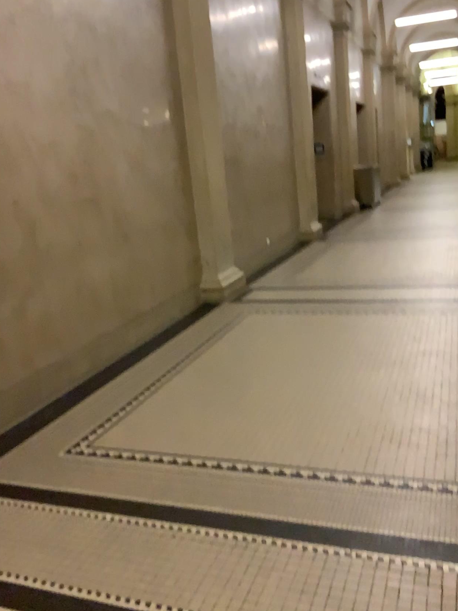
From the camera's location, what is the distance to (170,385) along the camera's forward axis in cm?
384

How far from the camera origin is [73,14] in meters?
4.24

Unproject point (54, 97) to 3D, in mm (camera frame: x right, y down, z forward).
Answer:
(-1206, -1433, 4053)

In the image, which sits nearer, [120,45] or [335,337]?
[335,337]

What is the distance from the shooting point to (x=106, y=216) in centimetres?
469

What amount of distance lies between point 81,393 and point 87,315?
0.80 metres

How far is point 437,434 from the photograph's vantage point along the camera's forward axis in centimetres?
287

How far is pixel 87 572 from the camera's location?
2.17 meters

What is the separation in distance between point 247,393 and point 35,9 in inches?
112

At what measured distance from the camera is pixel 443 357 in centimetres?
382

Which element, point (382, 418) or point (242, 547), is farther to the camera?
point (382, 418)

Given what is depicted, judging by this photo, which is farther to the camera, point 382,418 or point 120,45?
point 120,45

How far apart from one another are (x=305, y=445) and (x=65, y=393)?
1.77 metres

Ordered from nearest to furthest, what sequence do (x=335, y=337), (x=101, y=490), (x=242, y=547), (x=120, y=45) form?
(x=242, y=547) < (x=101, y=490) < (x=335, y=337) < (x=120, y=45)

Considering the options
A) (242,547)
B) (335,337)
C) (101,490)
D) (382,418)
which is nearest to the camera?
(242,547)

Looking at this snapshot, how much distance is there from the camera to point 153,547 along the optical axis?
7.45ft

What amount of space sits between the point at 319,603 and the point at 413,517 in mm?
577

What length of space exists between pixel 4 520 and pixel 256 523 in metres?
1.08

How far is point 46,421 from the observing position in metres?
3.51

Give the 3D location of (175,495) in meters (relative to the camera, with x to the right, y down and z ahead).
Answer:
(-0.23, 0.83, 2.61)

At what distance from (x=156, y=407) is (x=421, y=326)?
2.15 metres

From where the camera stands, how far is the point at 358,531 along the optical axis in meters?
2.24

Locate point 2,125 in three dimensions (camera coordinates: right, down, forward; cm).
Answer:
(-138, -110, 358)
